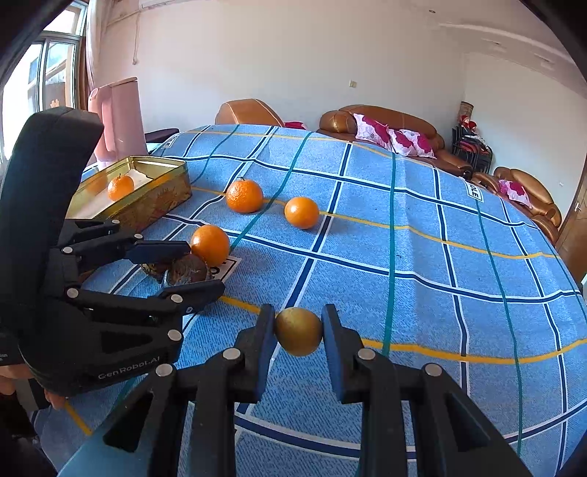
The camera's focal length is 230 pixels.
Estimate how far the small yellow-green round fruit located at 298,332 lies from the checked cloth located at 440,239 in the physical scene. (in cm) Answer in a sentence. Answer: The checked cloth located at 440,239 and the small yellow-green round fruit located at 298,332 are 23.5 cm apart.
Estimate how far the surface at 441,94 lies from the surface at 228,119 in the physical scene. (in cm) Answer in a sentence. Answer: The surface at 228,119 and the surface at 441,94 are 349.1 cm apart.
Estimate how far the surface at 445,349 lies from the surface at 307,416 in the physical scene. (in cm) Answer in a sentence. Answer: The surface at 307,416 and the surface at 445,349 are 12.0 cm apart.
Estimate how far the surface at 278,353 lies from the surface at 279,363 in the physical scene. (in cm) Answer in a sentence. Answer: The surface at 279,363 and the surface at 278,353 are 0.7 cm apart.
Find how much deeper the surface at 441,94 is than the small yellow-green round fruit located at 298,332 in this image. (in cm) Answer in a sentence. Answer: The surface at 441,94 sits deeper in the scene than the small yellow-green round fruit located at 298,332, by 231.1 cm.
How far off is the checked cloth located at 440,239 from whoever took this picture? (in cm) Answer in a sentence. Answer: In camera coordinates, the checked cloth located at 440,239 has a depth of 24.4 cm.
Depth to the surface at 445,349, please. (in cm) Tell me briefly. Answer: The surface at 445,349 sits 14.0 cm from the camera.
